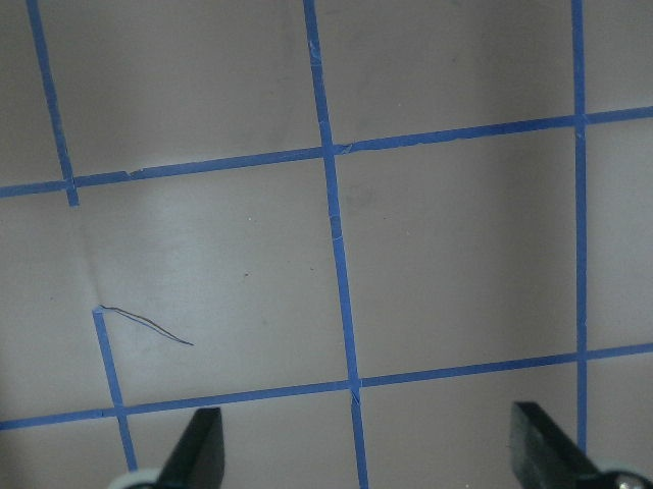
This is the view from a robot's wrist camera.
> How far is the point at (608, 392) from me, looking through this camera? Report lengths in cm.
50.2 centimetres
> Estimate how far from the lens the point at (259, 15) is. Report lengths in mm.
420 millimetres
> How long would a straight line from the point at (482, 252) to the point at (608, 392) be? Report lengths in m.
0.213 metres
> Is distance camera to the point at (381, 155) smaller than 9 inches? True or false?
false
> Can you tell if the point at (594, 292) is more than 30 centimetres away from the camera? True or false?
true
